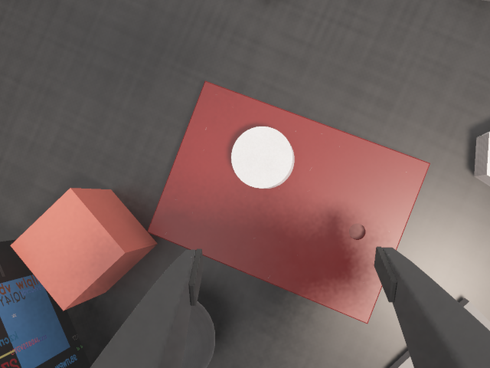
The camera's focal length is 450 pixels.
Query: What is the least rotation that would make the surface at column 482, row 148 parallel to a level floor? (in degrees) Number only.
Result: 90
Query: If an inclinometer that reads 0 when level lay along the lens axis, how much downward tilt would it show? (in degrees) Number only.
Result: 80
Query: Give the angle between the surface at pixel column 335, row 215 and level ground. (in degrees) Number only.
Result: 0
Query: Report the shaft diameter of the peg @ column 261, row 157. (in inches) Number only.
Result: 1
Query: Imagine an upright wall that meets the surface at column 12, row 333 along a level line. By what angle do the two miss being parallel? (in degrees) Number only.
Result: 0
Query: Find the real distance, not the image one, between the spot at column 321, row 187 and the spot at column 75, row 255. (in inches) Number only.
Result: 4
